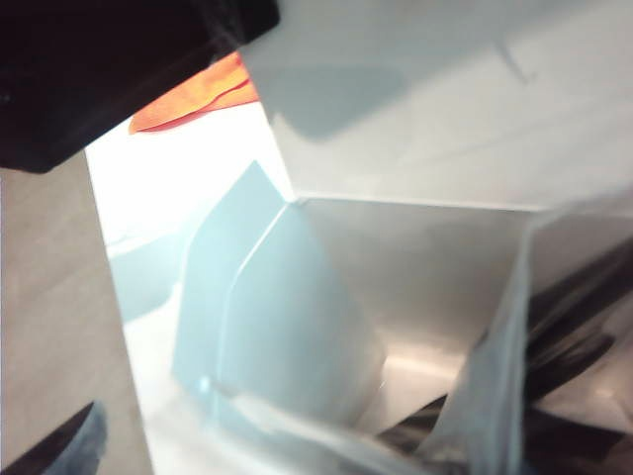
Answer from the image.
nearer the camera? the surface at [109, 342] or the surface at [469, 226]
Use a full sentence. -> When the surface at [109, 342] and the surface at [469, 226] are compared by distance to the camera, the closer is the surface at [469, 226].
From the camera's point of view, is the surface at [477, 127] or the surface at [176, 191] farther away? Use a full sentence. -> Of the surface at [176, 191] and the surface at [477, 127], the one sitting further away is the surface at [176, 191].
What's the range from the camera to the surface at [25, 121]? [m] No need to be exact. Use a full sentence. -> In camera coordinates, the surface at [25, 121] has a depth of 0.12 meters.
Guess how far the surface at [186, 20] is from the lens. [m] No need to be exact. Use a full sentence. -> The picture puts the surface at [186, 20] at a depth of 0.10 meters.
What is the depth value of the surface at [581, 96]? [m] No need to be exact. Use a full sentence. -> Judging by eye, the surface at [581, 96] is 0.10 meters from the camera.
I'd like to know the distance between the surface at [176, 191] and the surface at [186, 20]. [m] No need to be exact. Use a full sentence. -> From the surface at [176, 191] to the surface at [186, 20] it is 0.37 meters.
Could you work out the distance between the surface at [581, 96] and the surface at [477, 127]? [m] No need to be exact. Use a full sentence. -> The actual distance between the surface at [581, 96] and the surface at [477, 127] is close to 0.02 meters.
